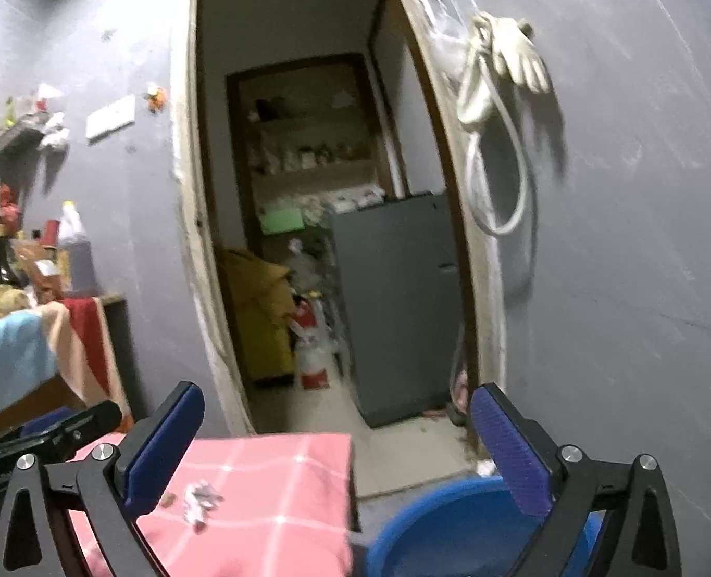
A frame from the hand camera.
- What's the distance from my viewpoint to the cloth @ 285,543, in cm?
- 20.7 cm.
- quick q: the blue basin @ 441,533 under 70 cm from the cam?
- Yes.
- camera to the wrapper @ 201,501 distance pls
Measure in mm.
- 262 mm.
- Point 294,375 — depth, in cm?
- 172.1 cm.
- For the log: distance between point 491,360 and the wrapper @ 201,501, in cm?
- 78.6 cm.
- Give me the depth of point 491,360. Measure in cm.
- 82.6 cm.
